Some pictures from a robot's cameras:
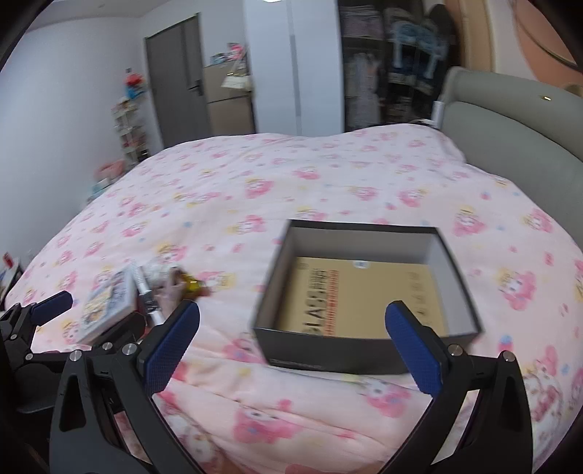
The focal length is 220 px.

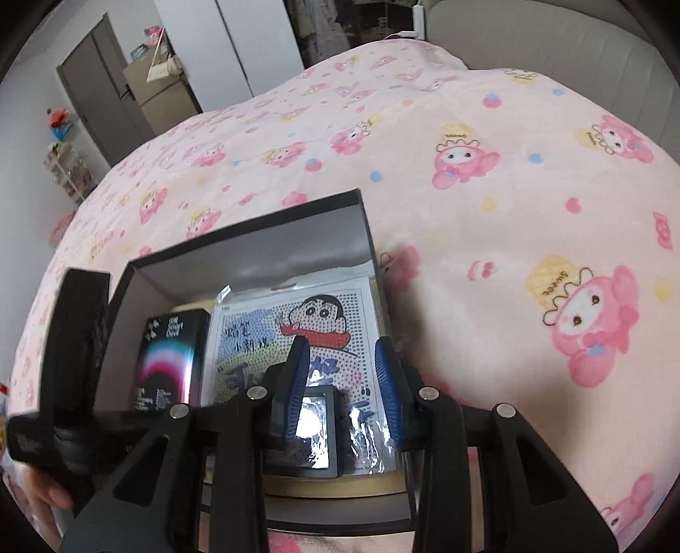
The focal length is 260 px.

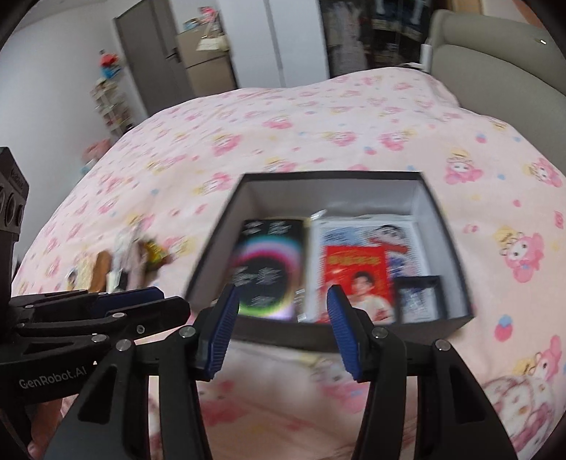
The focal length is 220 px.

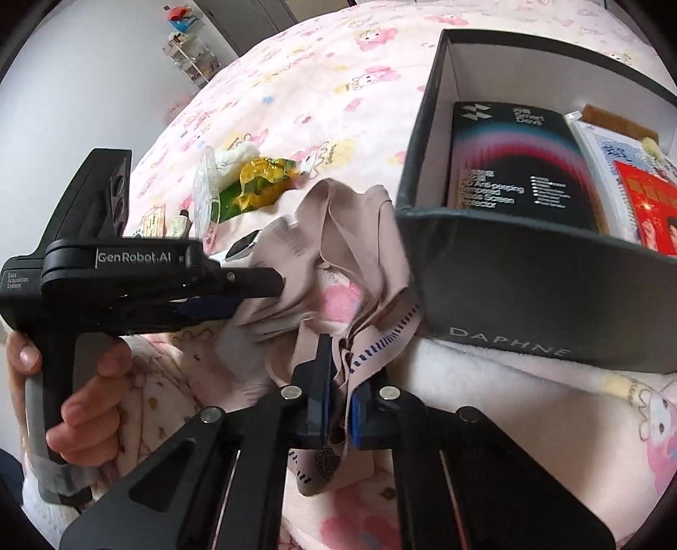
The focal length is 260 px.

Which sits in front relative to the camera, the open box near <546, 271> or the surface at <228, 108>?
The open box near <546, 271>
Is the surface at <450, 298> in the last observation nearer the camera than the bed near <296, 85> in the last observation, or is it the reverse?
The surface at <450, 298> in the last observation
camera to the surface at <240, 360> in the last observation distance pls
156 mm
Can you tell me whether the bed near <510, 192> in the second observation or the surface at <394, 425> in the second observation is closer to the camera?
The surface at <394, 425> in the second observation
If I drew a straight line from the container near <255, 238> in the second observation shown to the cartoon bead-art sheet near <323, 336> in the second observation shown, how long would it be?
116 mm
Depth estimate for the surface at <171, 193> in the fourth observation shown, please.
376 mm
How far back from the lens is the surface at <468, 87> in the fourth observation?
183 mm
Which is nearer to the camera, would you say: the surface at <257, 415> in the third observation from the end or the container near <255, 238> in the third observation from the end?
The surface at <257, 415> in the third observation from the end
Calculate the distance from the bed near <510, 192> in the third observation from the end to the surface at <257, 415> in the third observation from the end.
266 mm
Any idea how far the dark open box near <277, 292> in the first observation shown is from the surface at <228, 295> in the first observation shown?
111 mm
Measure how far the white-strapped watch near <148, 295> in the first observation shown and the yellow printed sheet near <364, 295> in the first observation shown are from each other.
407 mm
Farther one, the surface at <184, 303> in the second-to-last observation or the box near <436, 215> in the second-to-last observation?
The box near <436, 215> in the second-to-last observation
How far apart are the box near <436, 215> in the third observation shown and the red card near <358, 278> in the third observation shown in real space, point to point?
141 mm
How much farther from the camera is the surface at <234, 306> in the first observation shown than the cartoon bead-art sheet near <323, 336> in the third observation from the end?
162 mm
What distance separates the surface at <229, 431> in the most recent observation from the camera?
65 mm
